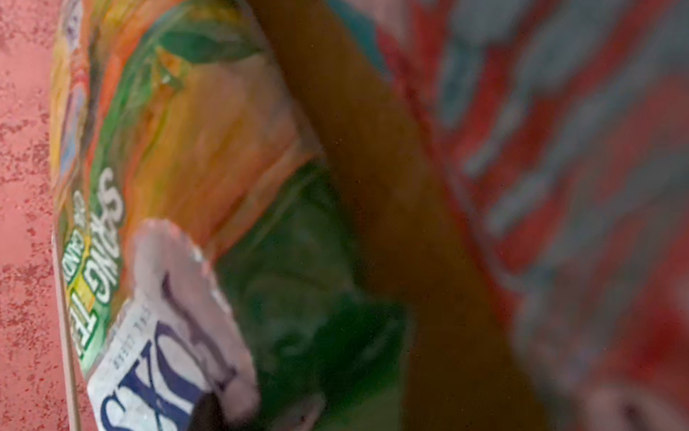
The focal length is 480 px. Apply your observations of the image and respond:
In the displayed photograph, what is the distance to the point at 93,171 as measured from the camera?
8.6 centimetres

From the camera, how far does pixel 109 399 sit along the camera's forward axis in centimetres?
11.5

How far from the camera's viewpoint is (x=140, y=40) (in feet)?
0.254

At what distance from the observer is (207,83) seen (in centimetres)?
7.1

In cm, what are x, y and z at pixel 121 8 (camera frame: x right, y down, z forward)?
(-4.3, -3.8, 8.2)

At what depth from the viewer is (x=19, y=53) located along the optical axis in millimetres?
158

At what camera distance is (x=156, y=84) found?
0.244 feet

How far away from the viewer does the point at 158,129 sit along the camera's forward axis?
74mm

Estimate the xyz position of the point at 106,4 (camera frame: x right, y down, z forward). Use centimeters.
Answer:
(-4.8, -4.0, 8.5)

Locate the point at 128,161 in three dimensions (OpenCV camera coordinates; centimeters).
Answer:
(-3.8, -0.9, 7.8)

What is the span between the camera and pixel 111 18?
0.083 meters

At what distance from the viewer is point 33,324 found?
0.243 meters
